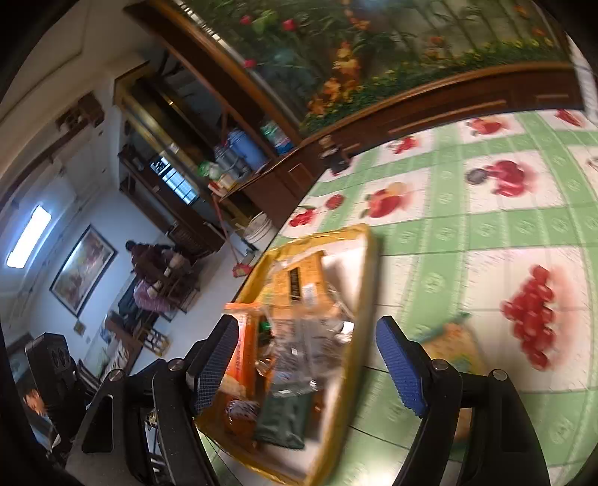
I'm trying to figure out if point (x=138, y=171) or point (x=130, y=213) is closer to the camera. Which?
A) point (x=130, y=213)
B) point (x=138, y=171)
B
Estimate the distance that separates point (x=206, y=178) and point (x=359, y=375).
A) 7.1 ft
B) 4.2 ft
A
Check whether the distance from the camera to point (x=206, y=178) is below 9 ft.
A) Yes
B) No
A
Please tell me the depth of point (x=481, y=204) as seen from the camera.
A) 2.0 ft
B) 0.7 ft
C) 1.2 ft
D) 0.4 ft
B
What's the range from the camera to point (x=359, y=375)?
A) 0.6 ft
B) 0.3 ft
A
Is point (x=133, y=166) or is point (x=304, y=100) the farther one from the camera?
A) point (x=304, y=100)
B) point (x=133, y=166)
B
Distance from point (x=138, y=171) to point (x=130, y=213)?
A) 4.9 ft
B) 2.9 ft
A
